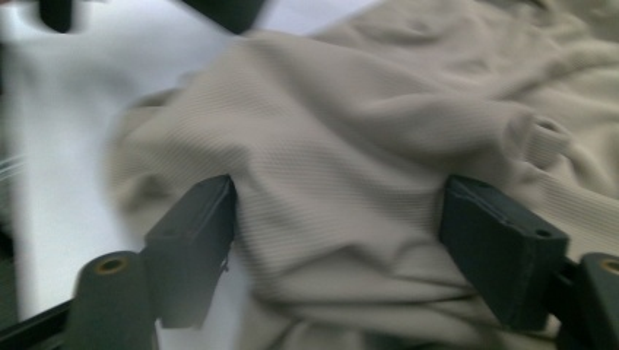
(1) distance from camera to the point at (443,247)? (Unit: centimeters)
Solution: Around 9.7 centimeters
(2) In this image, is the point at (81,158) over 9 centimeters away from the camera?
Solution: Yes
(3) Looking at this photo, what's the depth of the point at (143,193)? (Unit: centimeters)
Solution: Around 12.5 centimeters
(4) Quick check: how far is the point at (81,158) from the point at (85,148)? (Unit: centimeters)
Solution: Around 0.7 centimeters
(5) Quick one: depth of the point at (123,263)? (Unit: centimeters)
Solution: Around 6.3 centimeters
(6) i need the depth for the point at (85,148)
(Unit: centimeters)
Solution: Around 17.1 centimeters
